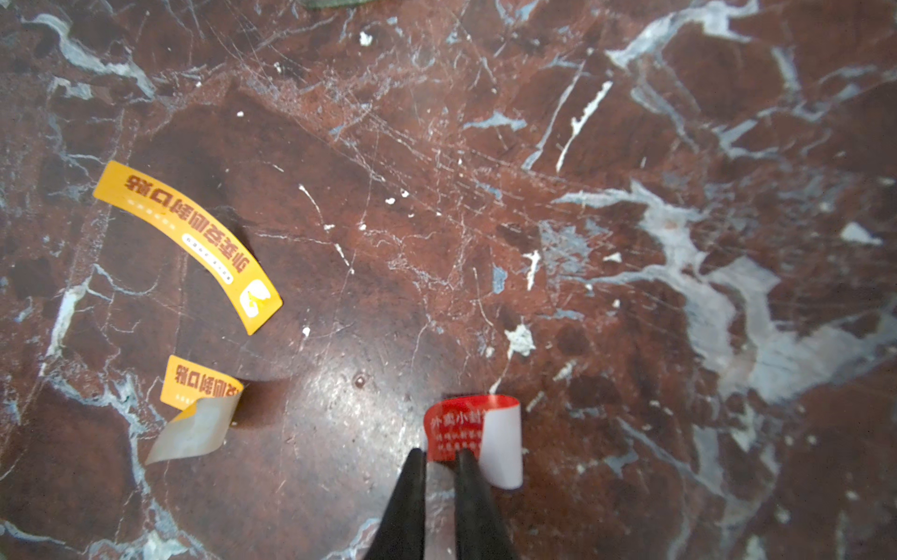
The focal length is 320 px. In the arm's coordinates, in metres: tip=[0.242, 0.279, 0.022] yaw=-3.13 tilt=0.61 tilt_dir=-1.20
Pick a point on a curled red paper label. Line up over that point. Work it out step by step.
Curled red paper label: pixel (456, 422)
Where the gripper would land: (448, 448)
Offset right in the image ≈ 0.003 m
Offset up in the image ≈ 0.008 m
Image right, in the arm's axes = (cos(yaw), sin(yaw)) = (cos(-3.13), sin(-3.13)) = (-1.000, -0.012)
Image up, in the arm's axes = (-sin(yaw), cos(yaw)) = (0.012, -1.000)
Move = offset right · image right + offset up · image up = 0.003 · (-1.000, -0.012) + 0.008 · (0.012, -1.000) = (-0.003, -0.008) m
Goal = tip + move = (0.242, 0.279) + (-0.003, -0.008) = (0.239, 0.271) m
Length of the move = √((-0.003)² + (-0.008)²) = 0.009 m
Lined up to begin with (within 0.02 m)? 0.009 < 0.02, so yes
